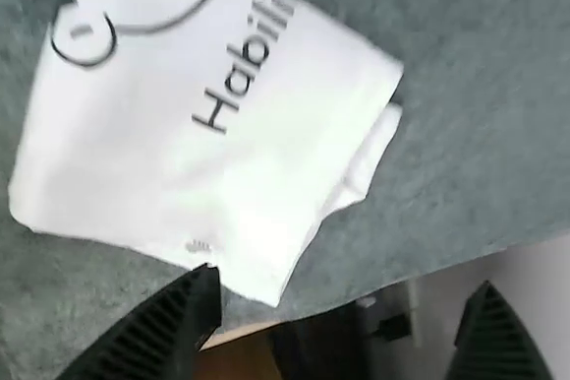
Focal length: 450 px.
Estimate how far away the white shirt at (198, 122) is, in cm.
22.7
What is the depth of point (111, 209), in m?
0.221
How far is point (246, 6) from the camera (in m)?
0.206
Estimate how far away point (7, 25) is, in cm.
20.8
